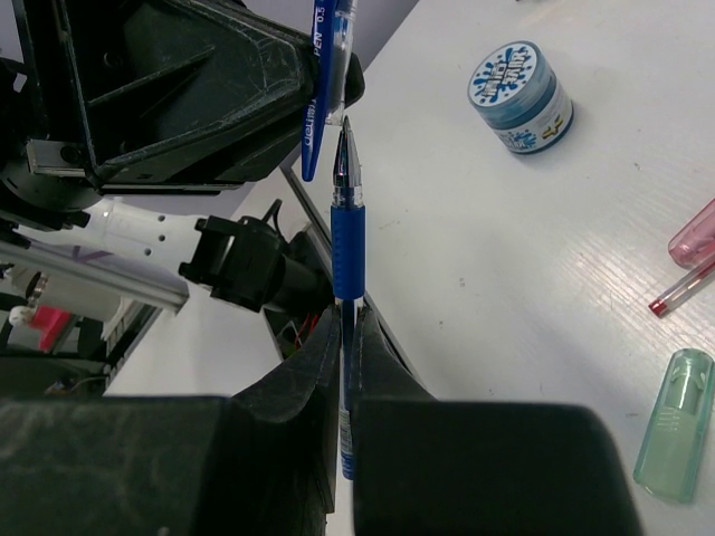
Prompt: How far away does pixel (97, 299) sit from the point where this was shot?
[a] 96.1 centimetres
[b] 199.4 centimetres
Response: a

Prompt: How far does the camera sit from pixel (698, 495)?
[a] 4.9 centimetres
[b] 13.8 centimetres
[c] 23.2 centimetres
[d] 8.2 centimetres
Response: c

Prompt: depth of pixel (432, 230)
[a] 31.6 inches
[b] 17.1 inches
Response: b

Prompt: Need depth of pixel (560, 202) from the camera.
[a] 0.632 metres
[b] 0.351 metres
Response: b

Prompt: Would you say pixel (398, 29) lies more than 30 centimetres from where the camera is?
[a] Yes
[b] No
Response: a

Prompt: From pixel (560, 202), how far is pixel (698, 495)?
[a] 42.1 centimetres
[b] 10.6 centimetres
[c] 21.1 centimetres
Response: c

